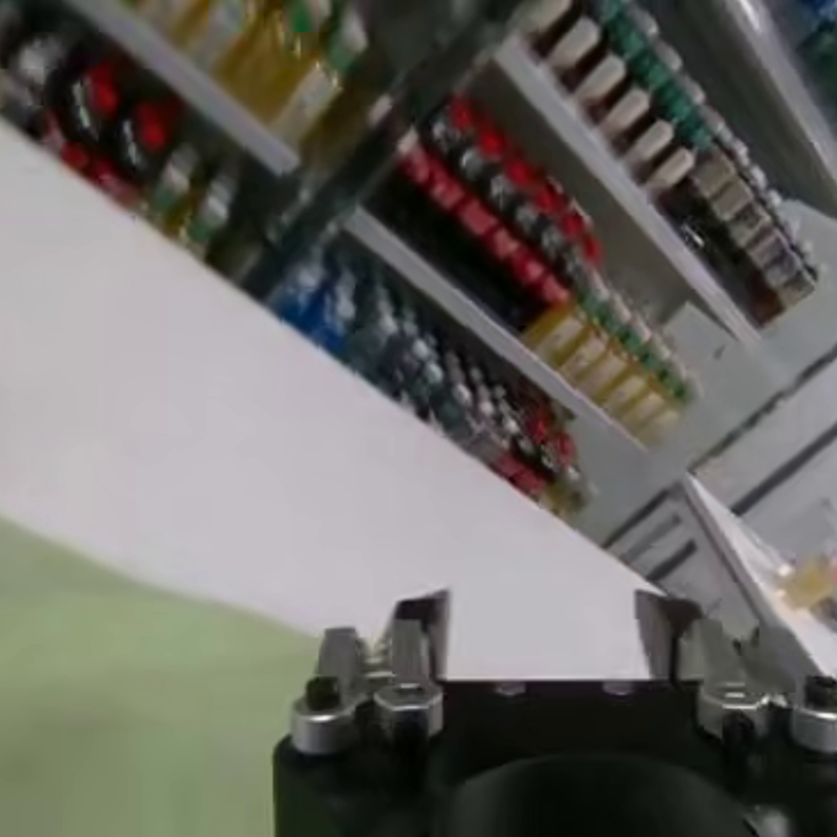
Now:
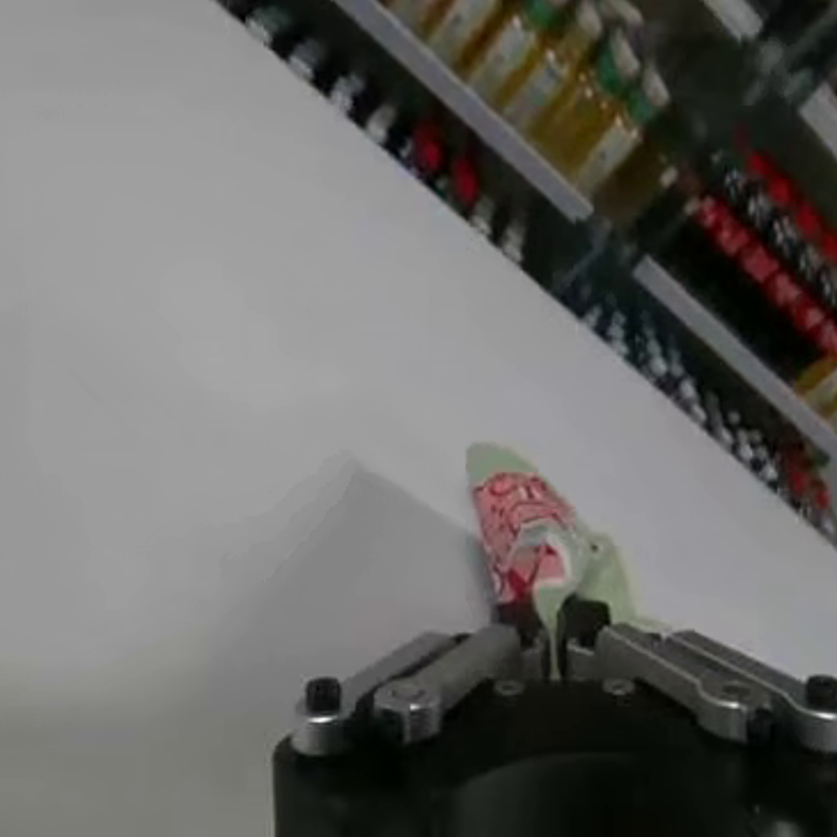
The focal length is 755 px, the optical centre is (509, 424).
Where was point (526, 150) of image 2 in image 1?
[212, 93]
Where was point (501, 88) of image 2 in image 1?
[180, 20]
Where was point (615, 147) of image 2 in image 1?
[316, 95]
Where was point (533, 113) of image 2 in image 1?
[220, 52]
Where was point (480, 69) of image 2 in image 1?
[150, 1]
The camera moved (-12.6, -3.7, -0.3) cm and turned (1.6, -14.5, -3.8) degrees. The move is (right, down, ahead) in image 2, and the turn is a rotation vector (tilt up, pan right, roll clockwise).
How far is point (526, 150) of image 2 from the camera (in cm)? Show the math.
Same point in image 1: (212, 93)
Lens distortion: small
Corrected for the turn = (212, 93) rotated by (-1.6, 14.5, 3.8) degrees = (438, 125)
Disparity in x = 438 − 526 = -88 px
Pixels from centre = 438 − 509 = -71 px
Depth = (focal length × move right − pixels from centre × move ahead) ÷ disparity = (755 × (-12.6) − (-71) × (-0.3)) ÷ (-88) = (-9513 − 21.3) ÷ (-88) = -9534.3 ÷ (-88) = 108.3 cm
